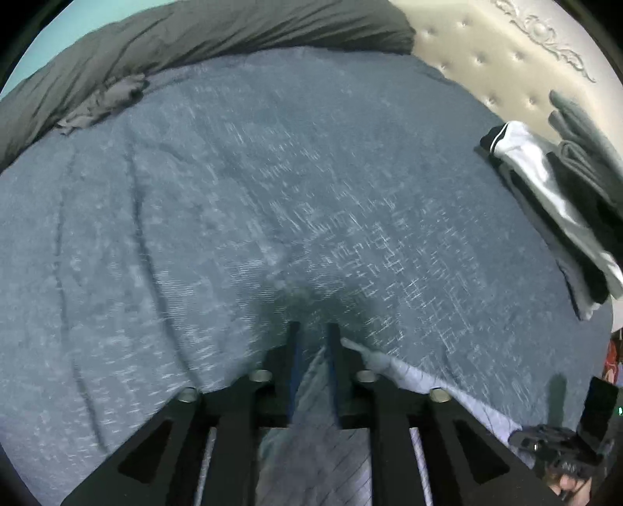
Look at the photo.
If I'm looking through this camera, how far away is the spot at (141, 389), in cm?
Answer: Maybe 12.6 cm.
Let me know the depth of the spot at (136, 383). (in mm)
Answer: Its depth is about 127 mm.
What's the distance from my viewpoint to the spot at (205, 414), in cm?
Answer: Roughly 6.1 cm from the viewpoint.
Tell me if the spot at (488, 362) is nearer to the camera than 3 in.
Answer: No
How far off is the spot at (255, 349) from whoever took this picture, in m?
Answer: That's 0.155 m.
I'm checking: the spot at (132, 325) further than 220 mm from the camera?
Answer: No
